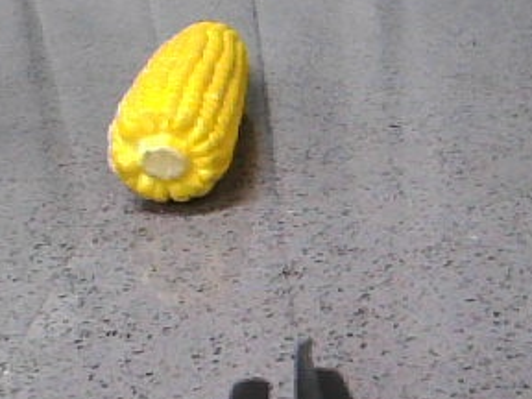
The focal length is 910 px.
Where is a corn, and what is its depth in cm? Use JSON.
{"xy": [174, 128], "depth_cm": 35.0}
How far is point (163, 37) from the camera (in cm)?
60.9
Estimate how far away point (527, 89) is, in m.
0.45
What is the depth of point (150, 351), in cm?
28.1
